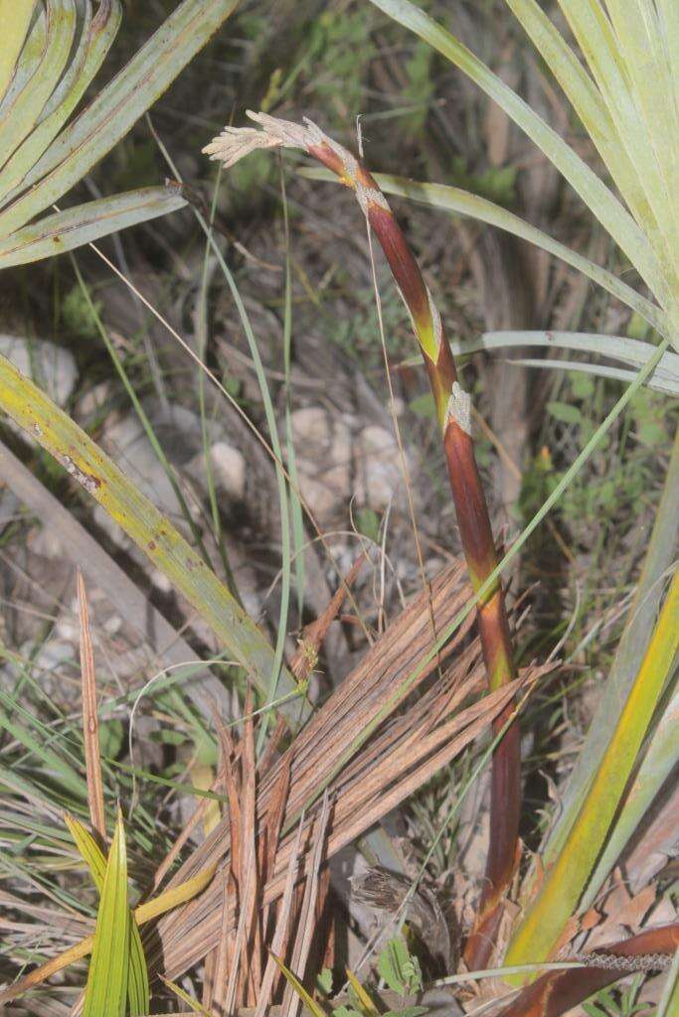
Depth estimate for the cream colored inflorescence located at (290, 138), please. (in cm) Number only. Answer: 81.2
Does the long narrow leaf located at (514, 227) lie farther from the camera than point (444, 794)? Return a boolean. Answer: false
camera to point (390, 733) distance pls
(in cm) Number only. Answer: 103.1
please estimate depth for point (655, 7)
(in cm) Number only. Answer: 85.0
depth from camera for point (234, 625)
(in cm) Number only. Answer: 96.3
